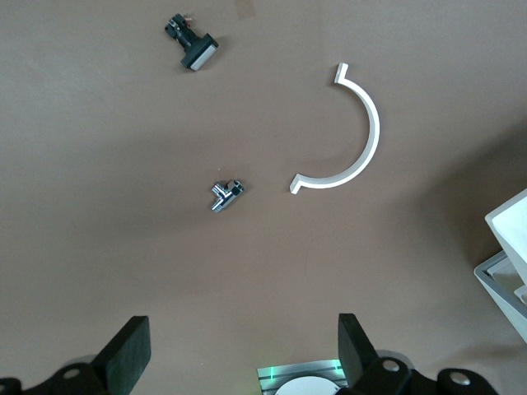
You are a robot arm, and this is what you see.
### To line the tool tip up with the white curved strip, do you move up or down in the image?
up

### How far in front of the tool tip does the white curved strip sit along the approach axis, ignoring sideways offset? No need to be exact.
319 mm

### What is the lateral distance, with direction, from the gripper tips to the white curved strip? No need to be exact.
right by 62 mm

